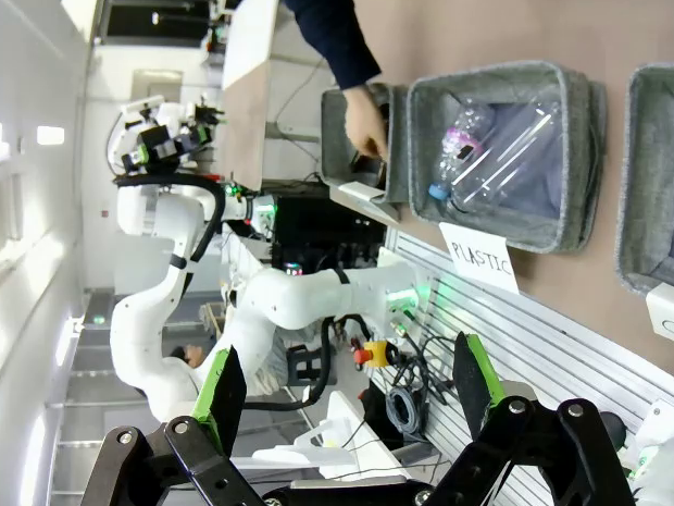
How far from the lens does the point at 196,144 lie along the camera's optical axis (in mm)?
620

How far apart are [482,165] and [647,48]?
12.59 inches

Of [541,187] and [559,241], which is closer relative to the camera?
[559,241]

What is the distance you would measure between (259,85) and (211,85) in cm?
451.7

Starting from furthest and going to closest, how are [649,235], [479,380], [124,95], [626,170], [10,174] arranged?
[124,95] > [10,174] > [649,235] > [626,170] > [479,380]

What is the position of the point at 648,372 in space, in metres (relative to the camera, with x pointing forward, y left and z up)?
(0.451, -0.475, -0.180)

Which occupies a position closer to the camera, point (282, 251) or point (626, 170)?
point (626, 170)

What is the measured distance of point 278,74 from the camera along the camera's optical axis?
7.139 feet

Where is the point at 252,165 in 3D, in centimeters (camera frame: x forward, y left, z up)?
(188.4, 41.1, 42.6)

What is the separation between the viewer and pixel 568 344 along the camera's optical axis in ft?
1.96

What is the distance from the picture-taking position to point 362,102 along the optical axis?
0.66 metres

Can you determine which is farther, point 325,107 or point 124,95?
point 124,95

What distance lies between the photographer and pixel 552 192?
48.3cm

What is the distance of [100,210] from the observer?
5.27 meters

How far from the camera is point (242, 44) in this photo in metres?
2.09

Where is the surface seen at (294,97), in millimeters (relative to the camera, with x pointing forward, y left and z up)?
(2213, 251, 916)

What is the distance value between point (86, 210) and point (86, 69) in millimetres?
2179

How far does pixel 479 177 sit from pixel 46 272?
4317mm

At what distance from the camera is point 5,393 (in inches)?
80.34

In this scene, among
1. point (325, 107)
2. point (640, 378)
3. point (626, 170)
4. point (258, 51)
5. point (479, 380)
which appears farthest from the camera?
point (258, 51)

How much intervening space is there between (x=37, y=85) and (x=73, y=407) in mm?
3220

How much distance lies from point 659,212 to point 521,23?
354 millimetres

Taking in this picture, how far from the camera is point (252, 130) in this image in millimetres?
1895
